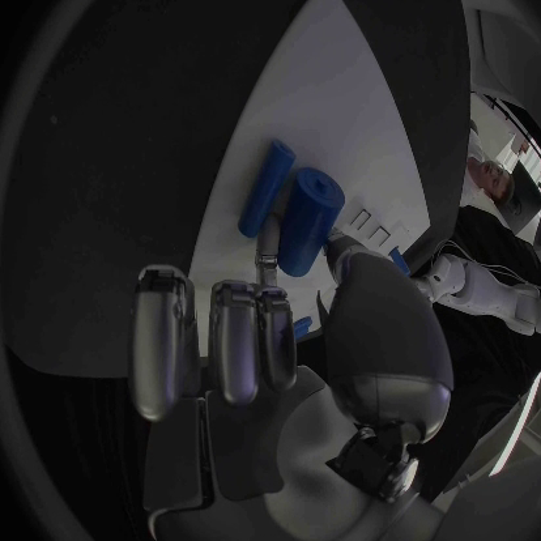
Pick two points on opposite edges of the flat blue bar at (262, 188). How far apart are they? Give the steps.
Real span ~ 1.4 cm
Endpoints: (254, 185), (277, 194)
Span in pixels = sqrt((277 - 254)**2 + (194 - 185)**2) = 25 px
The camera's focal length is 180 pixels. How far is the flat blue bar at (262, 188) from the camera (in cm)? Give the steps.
Depth = focal length * real span / span in pixels = 180 * 1.4 / 25 = 10.1 cm
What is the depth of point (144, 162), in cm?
6.6
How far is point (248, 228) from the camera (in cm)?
10.9
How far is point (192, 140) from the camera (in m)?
0.073
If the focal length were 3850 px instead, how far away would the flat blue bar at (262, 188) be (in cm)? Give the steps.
Depth = focal length * real span / span in pixels = 3850 * 1.4 / 25 = 215.6 cm
